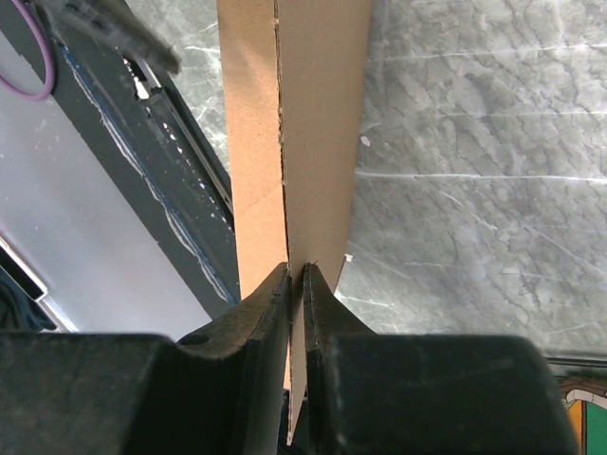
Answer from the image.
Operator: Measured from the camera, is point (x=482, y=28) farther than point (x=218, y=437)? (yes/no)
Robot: Yes.
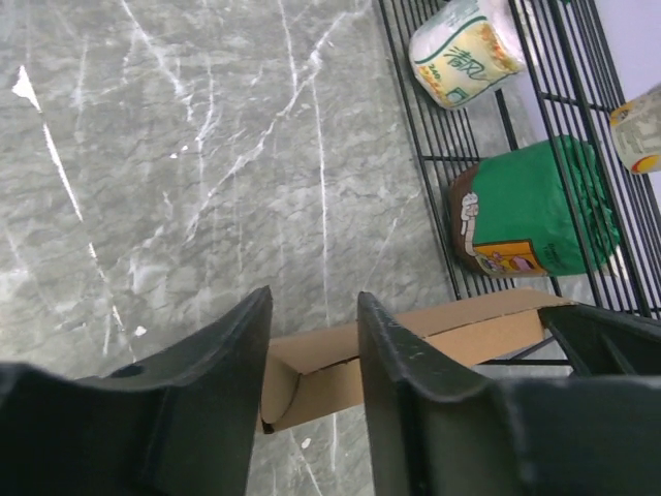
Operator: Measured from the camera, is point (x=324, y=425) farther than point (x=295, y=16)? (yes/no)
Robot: No.
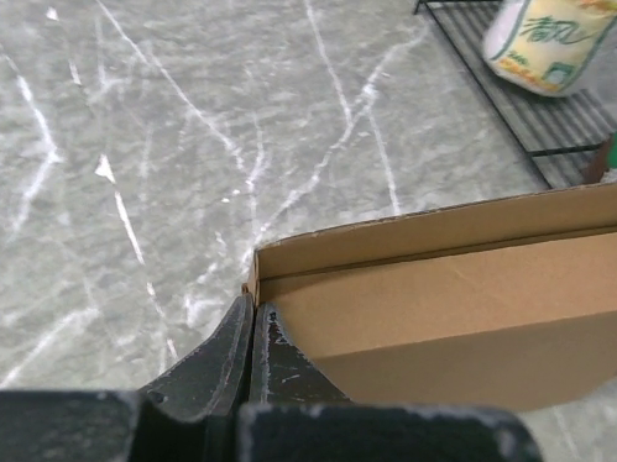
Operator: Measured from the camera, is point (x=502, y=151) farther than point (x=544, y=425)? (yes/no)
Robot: Yes.
